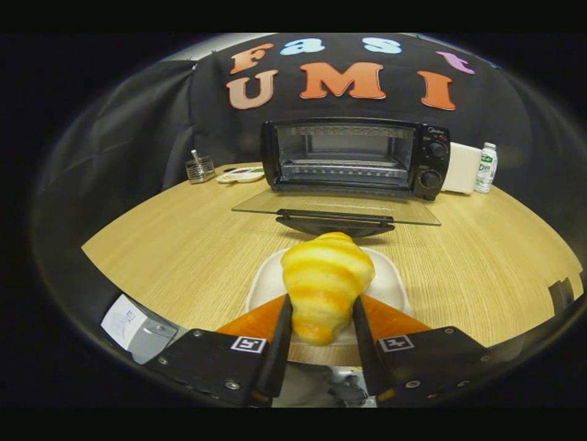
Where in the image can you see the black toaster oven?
(356, 156)

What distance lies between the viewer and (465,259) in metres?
0.178

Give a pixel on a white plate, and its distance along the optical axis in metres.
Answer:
(389,283), 0.171 metres

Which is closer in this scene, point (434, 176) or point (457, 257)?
point (457, 257)

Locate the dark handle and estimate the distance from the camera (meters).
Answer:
(335,222), 0.242 meters

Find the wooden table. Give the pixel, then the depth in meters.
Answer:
(172, 257), 0.271 meters

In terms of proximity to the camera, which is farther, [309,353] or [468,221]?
[468,221]

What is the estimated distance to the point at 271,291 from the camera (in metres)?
0.182

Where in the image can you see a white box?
(461, 167)

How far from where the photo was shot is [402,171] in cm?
34.0

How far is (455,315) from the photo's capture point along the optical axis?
0.384 ft

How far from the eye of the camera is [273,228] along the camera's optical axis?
31.3cm

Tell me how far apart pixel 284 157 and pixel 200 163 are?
387 mm

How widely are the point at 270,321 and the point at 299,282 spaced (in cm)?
4.2

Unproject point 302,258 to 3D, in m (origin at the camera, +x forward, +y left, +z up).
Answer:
(0.148, -0.006, -0.033)

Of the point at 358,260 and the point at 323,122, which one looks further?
the point at 323,122

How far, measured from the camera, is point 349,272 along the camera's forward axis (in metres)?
0.135

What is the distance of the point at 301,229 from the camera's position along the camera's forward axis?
26.4 centimetres

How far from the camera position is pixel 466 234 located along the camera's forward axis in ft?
0.730

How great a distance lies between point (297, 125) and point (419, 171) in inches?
10.26

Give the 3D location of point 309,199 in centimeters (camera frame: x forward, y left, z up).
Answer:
(40.4, -3.1, 4.8)

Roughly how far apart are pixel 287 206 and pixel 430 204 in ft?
0.973

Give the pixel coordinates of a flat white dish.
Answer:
(240,175)
